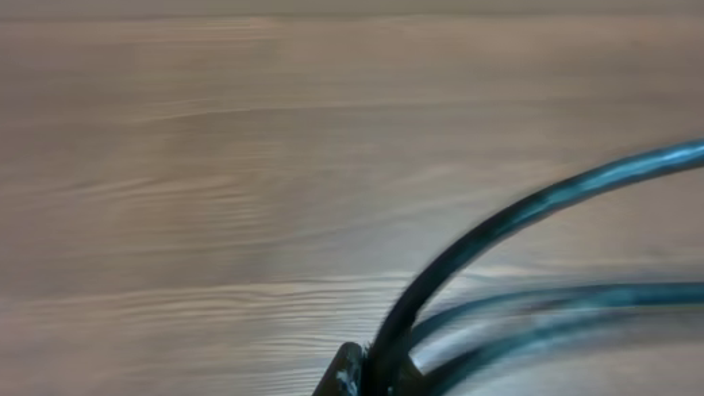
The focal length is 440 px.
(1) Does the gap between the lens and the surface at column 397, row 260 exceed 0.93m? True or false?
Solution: False
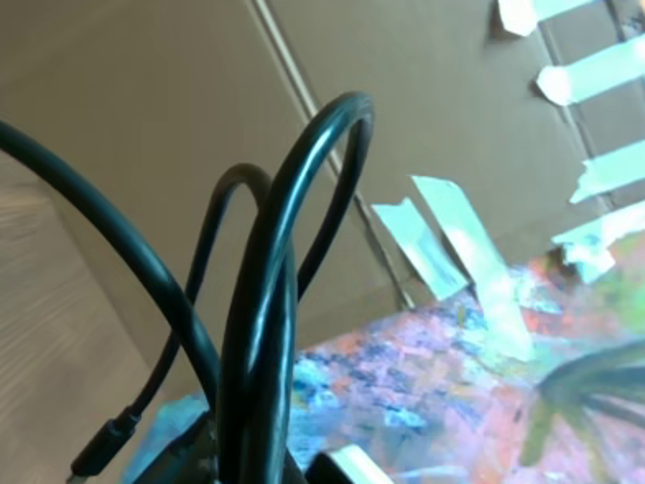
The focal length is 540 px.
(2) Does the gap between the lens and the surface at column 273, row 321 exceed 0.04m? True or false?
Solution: True
